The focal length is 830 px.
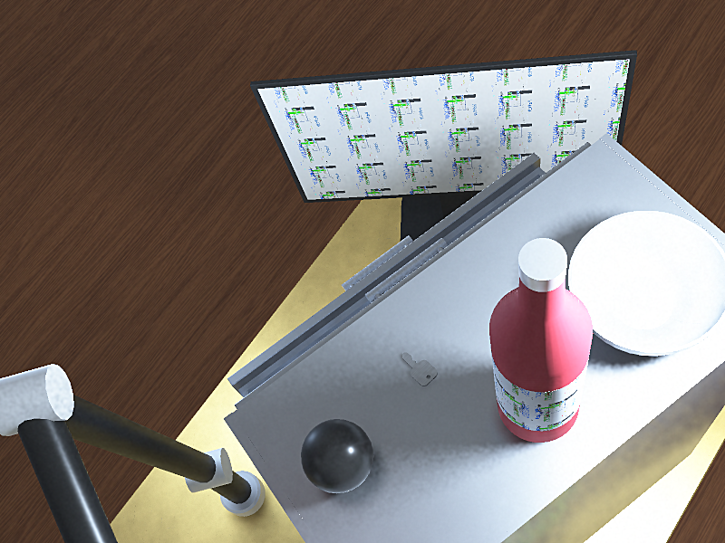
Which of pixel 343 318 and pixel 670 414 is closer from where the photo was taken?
pixel 670 414

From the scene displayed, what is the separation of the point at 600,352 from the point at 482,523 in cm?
19.8

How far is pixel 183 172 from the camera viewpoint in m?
2.84

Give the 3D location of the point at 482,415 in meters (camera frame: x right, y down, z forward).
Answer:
(0.114, 0.137, 0.792)

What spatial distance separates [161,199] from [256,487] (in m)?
1.63

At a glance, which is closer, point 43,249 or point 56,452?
point 56,452

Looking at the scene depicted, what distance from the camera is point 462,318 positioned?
84.0 cm

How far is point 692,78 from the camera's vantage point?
2.65 metres

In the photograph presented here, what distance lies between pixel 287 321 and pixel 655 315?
841 millimetres

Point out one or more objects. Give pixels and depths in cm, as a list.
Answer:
- bottle (540, 347): 58.8 cm
- bowl (650, 282): 81.7 cm
- monitor (440, 127): 126.2 cm
- ball (337, 456): 73.3 cm

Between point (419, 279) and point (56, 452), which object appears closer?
point (56, 452)

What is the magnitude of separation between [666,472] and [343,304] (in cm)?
61.5

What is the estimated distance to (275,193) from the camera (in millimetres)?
2733

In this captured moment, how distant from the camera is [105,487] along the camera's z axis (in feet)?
7.83

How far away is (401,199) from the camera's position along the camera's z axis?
62.67 inches

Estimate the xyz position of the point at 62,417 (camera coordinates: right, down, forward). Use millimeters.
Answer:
(-272, 133, 758)

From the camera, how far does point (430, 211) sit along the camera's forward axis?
1.57 metres

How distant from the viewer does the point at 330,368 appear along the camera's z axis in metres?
0.84
